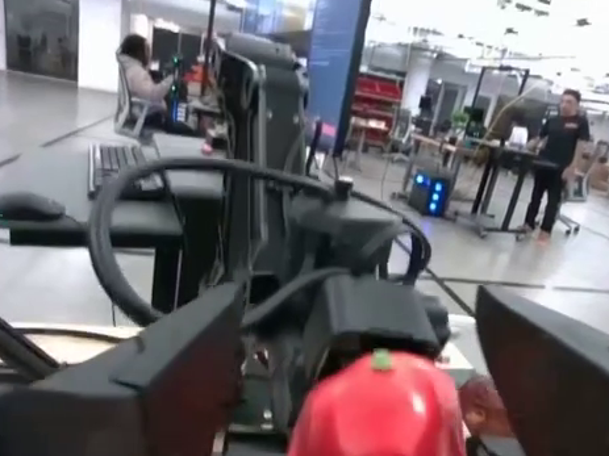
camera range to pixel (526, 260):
3.87 meters.
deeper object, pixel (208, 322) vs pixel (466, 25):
Pixel (466, 25).
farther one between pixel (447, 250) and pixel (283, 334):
Pixel (447, 250).
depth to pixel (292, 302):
0.23 meters.
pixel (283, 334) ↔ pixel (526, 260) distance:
4.18 meters.
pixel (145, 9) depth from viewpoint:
5.08 meters.
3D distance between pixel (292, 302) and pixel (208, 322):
0.15 meters.
